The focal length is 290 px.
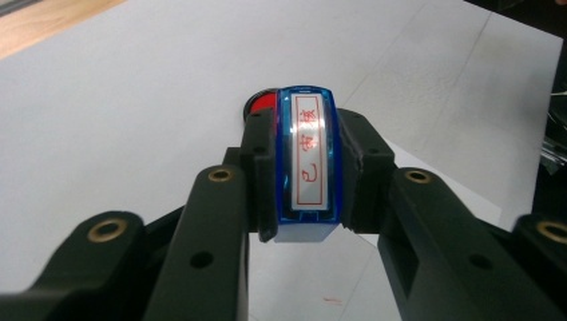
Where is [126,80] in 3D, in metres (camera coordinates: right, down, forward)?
(-0.155, -0.079, 0.287)

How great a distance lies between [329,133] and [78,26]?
0.359 metres

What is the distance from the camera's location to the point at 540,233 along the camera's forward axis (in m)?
0.062

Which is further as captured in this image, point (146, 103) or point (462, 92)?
point (462, 92)

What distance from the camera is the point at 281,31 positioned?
361mm

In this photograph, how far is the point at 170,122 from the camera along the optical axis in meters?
0.266

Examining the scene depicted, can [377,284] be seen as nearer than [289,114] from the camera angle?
No

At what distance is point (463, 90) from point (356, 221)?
13.05 inches

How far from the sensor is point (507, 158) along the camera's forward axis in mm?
294

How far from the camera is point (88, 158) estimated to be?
0.237 metres

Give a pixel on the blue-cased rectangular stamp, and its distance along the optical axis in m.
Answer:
(306,167), 0.099 m

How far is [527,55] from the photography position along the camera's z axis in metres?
0.399

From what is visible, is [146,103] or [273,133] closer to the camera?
[273,133]

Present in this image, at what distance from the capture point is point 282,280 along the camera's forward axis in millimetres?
203

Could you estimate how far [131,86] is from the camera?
0.285 meters

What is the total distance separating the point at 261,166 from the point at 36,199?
220 millimetres

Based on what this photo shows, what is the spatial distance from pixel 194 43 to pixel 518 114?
383 mm

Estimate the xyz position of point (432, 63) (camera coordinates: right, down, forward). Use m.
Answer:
(0.190, -0.122, 0.364)
